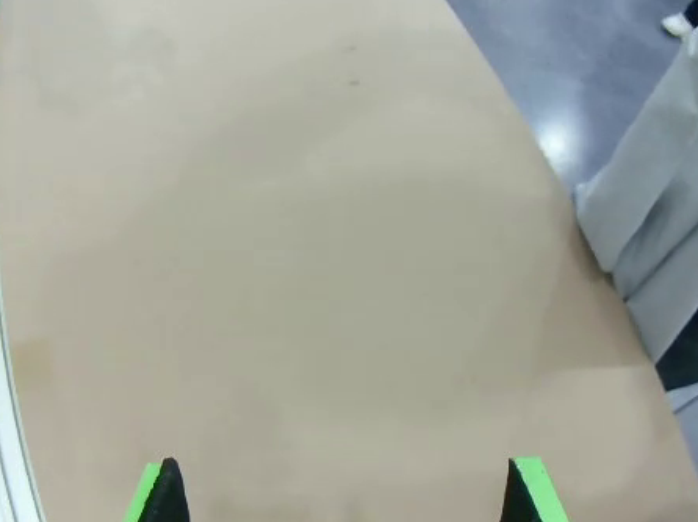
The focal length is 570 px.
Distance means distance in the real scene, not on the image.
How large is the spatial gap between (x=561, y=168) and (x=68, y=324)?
5.457 feet

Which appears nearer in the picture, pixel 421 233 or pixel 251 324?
pixel 251 324

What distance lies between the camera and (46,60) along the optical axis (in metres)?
0.579

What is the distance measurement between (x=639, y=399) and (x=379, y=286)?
0.293m

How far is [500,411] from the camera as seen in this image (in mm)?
488

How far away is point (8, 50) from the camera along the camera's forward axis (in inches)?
22.71

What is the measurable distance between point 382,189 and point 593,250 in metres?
0.241

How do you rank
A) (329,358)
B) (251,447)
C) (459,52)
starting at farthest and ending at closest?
(459,52), (329,358), (251,447)

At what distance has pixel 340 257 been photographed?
1.733 ft

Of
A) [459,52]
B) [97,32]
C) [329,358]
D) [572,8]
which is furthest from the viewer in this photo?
[572,8]

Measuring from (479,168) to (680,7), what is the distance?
284.0 cm

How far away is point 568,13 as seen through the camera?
2202 mm

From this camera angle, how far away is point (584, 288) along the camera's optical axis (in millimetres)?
563

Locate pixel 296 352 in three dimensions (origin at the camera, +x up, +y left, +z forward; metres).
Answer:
(-0.078, 0.045, 0.480)

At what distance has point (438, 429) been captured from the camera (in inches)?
18.57

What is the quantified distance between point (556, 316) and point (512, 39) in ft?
5.864

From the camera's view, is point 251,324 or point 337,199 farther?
point 337,199

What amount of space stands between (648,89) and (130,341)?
231.4cm

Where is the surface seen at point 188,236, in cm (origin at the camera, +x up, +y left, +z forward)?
(2.4, 14.7, 51.1)

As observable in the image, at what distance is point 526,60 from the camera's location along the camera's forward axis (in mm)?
1982

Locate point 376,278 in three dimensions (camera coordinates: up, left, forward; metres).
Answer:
(-0.016, -0.025, 0.525)

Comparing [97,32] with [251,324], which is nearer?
[251,324]

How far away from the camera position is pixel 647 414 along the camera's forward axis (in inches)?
20.21
